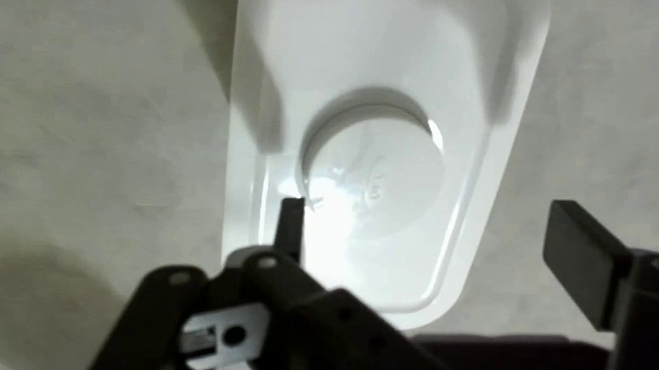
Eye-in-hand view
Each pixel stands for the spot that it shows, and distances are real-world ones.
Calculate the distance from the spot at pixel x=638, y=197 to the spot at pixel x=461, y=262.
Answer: Roughly 29.2 cm.
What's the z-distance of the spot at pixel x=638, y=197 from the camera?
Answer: It's about 43.0 cm away.
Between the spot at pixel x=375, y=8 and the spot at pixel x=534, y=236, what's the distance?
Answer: Approximately 33.4 cm.
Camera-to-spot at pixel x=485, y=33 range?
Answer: Approximately 17.0 cm.
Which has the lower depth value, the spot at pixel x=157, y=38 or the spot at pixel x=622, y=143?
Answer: The spot at pixel x=157, y=38 is closer.
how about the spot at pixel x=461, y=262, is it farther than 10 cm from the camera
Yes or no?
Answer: yes
